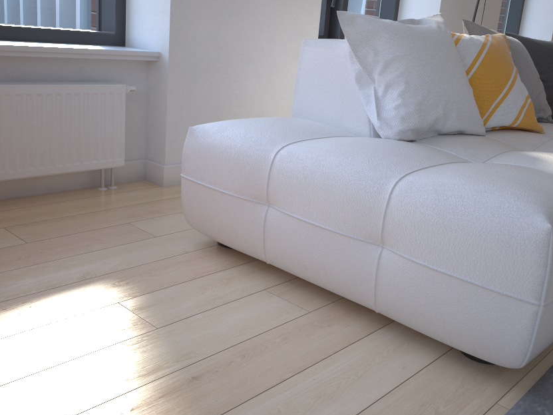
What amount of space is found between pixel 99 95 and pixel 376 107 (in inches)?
46.0

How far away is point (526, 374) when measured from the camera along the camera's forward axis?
1413 millimetres

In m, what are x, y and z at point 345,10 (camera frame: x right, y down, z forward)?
(0.46, -1.31, 3.88)

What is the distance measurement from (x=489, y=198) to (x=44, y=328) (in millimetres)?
1096

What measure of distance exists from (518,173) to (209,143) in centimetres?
94

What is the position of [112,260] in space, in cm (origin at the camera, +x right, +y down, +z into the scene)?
(-51, 17, 187)

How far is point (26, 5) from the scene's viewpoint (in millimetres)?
2551

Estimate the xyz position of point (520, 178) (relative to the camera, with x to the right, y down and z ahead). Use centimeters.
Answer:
(62, -7, 148)

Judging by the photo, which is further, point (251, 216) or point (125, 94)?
point (125, 94)

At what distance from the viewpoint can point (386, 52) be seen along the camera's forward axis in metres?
1.97

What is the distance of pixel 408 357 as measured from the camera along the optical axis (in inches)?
57.0

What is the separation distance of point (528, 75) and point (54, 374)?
2270 mm

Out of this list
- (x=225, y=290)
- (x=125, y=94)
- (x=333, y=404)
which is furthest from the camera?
(x=125, y=94)

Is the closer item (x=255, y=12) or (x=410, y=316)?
(x=410, y=316)

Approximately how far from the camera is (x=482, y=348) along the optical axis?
1.35 m

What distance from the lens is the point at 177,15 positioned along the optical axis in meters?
2.56

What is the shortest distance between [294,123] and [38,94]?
1.01 metres

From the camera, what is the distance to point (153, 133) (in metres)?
2.75

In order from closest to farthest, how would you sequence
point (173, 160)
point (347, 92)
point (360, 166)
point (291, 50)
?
point (360, 166) → point (347, 92) → point (173, 160) → point (291, 50)

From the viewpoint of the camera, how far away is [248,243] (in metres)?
1.85

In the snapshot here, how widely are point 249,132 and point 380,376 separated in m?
0.87

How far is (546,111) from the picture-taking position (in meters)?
2.70

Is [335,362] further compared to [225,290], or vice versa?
[225,290]
